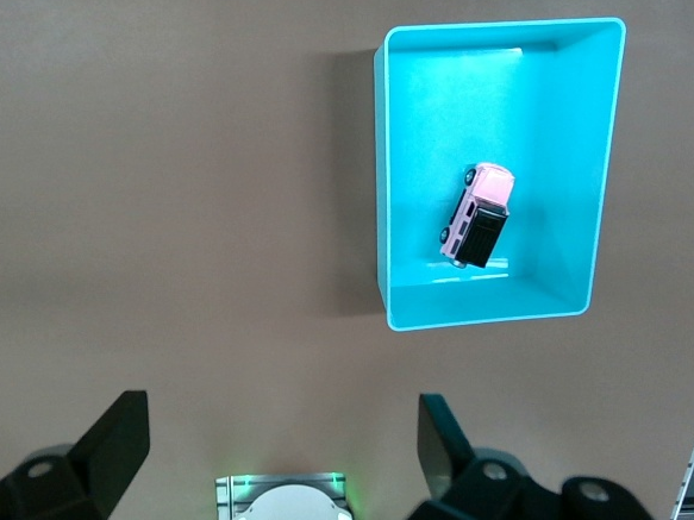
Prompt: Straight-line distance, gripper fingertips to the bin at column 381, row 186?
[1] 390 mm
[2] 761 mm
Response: 1

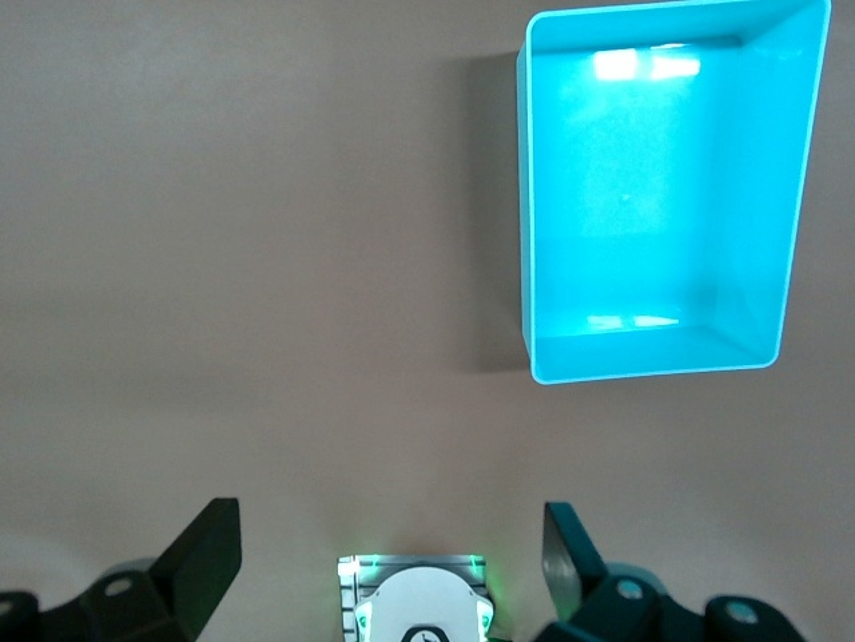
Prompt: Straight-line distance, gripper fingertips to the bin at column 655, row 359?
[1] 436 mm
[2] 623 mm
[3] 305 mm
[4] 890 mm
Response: 1

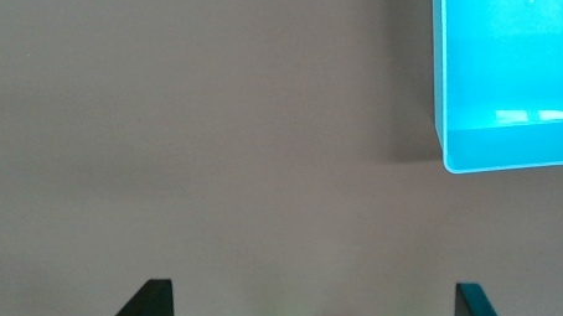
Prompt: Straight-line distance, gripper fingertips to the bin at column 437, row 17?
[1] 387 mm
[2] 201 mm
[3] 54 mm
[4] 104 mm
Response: 1

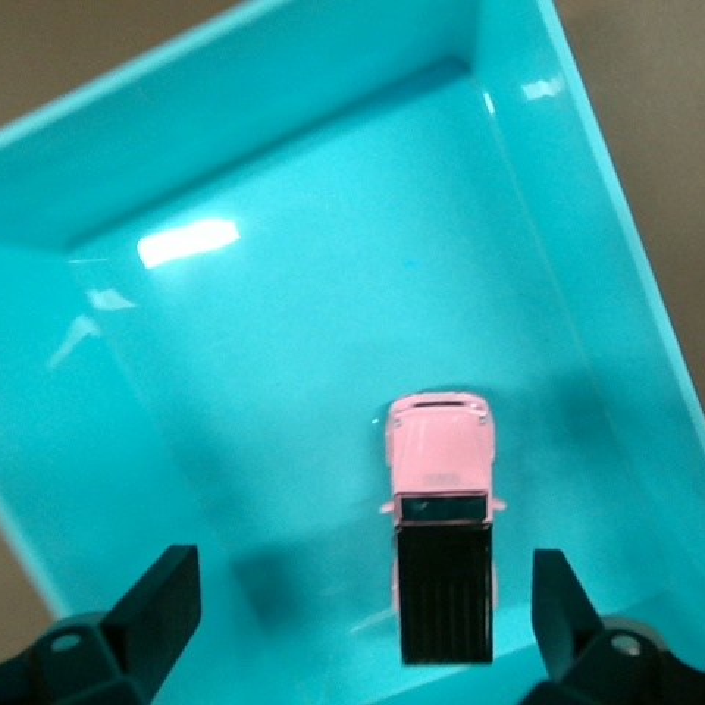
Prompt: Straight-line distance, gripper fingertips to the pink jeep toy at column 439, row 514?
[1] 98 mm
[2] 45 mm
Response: 1

